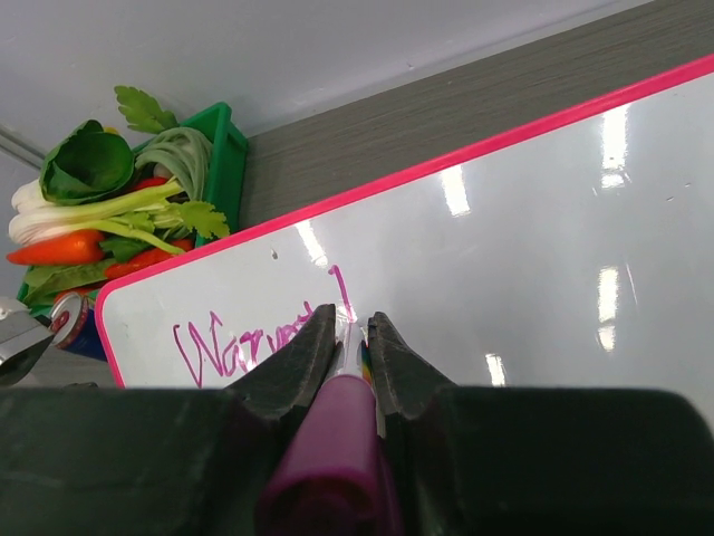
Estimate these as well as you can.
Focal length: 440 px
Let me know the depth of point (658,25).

37.6 centimeters

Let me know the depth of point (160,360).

25.9 centimeters

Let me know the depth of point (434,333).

19.0 centimeters

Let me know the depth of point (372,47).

50.7 centimeters

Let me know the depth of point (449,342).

18.8 centimeters

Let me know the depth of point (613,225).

15.7 centimeters

